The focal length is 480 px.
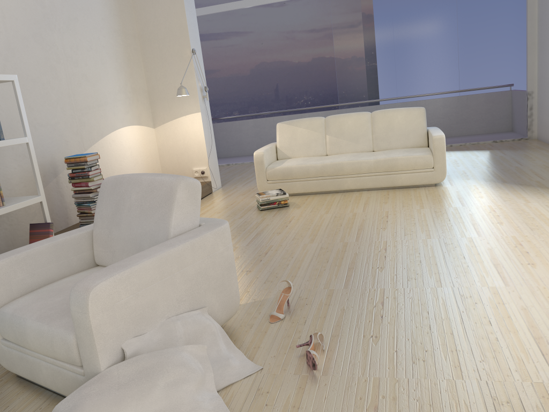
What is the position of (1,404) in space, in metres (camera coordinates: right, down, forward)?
(-1.20, 0.87, 2.09)

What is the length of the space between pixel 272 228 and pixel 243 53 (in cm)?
971

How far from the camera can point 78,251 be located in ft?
8.42

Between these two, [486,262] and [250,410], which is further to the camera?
[486,262]

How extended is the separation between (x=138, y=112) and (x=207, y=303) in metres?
4.41

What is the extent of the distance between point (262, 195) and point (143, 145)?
2.02m

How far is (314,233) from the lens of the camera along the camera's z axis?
4.04 meters

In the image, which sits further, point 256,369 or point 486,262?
point 486,262

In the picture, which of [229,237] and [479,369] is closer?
[479,369]

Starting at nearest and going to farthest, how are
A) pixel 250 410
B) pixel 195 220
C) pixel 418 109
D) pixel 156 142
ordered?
pixel 250 410, pixel 195 220, pixel 418 109, pixel 156 142

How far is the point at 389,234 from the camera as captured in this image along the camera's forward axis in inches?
149

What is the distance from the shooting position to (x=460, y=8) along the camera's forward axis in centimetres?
754

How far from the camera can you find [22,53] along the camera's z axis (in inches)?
167

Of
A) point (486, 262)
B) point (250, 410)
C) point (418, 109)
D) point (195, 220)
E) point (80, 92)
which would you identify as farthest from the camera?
point (418, 109)

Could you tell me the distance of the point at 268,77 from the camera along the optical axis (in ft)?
44.1

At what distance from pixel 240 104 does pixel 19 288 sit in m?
11.4

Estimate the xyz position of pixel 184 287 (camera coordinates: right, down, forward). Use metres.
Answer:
(-0.40, 0.37, 2.14)

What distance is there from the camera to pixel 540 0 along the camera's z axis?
23.2 ft

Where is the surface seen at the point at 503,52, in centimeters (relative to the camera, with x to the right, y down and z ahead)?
(364, -243, 755)

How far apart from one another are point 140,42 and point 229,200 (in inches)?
95.6

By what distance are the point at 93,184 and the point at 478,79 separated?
6.27 metres

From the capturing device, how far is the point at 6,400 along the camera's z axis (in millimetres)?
2114

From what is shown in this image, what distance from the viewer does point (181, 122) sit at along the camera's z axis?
20.9ft
